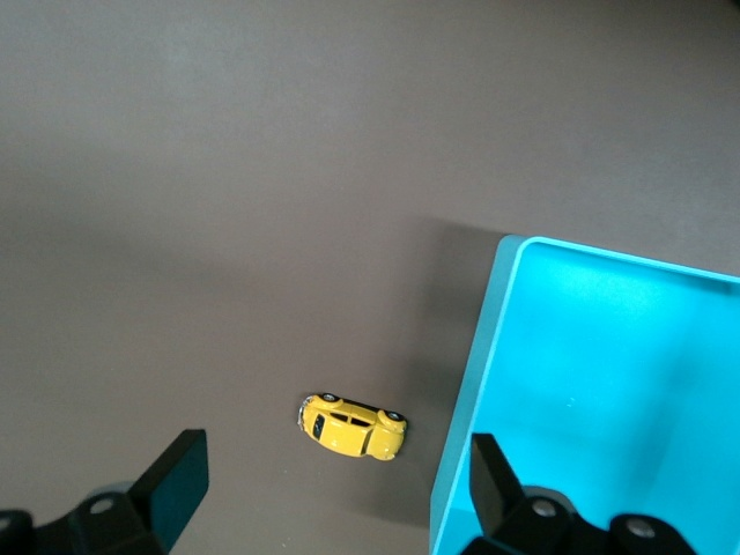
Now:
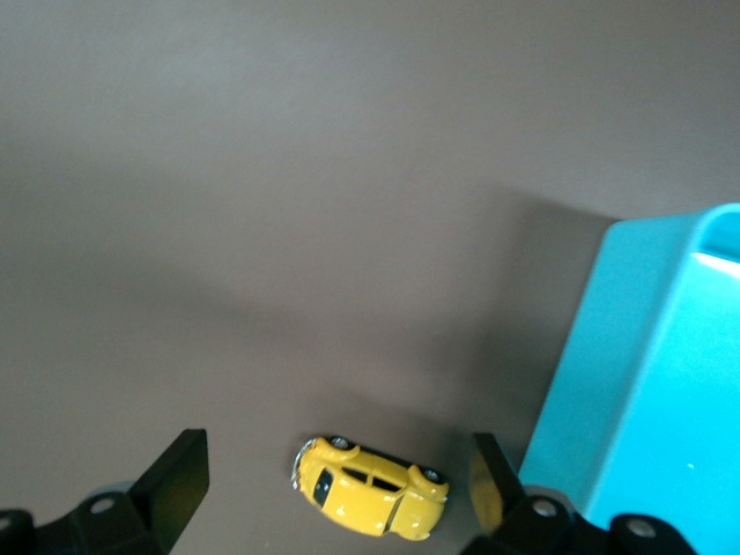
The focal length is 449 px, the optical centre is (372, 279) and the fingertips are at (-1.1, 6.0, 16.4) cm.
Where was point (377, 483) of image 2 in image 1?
[354, 421]
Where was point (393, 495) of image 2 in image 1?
[366, 429]
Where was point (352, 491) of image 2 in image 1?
[338, 428]
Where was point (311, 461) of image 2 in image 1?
[310, 411]
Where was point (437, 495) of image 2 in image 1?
[397, 428]
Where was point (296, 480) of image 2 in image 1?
[301, 424]
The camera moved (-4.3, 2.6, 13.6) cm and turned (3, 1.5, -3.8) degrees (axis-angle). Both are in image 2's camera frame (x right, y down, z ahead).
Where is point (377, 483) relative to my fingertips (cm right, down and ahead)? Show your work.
In image 1: (354, 421)
Lens distortion: small
Without the rotation = (354, 421) rotated by (-3, -1.5, 3.8) degrees = (331, 446)
Parallax in x = 331 − 377 = -46 px
Pixels from centre = 331 − 372 = -41 px
Depth = (focal length × move right − pixels from centre × move ahead) / parallax = (449 × (-4.3) − (-41) × 13.6) / (-46) = (-1930.7 − (-557.6)) / (-46) = -1373.1 / (-46) = 29.8 cm
Right of the camera = (x − centre x) × depth / focal length = (377 − 372) × 29.8 / 449 = 0.3 cm
Down from the camera = (y − centre y) × depth / focal length = (483 − 279) × 29.8 / 449 = 13.5 cm
From the fingertips = (right, down, depth) − fingertips = (0.3, 13.5, 29.8) − (-1.1, 6.0, 16.4) = (1.4, 7.5, 13.4) cm
Is that point where the fingertips would close? no
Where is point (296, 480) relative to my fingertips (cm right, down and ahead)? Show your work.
In image 1: (301, 424)
Lens distortion: small
Without the rotation = (301, 424) rotated by (-3, -1.5, 3.8) degrees = (277, 446)
Parallax in y = 446 − 480 = -34 px
Pixels from centre = 446 − 279 = 167 px
Depth = (focal length × move down − pixels from centre × move ahead) / parallax = (449 × 2.6 − 167 × 13.6) / (-34) = (1167.4 − 2271.2) / (-34) = -1103.8 / (-34) = 32.5 cm
Right of the camera = (x − centre x) × depth / focal length = (296 − 372) × 32.5 / 449 = -5.5 cm
Down from the camera = (y − centre y) × depth / focal length = (480 − 279) × 32.5 / 449 = 14.5 cm
From the fingertips = (right, down, depth) − fingertips = (-5.5, 14.5, 32.5) − (-1.1, 6.0, 16.4) = (-4.4, 8.5, 16.1) cm
Is that point where the fingertips would close? no
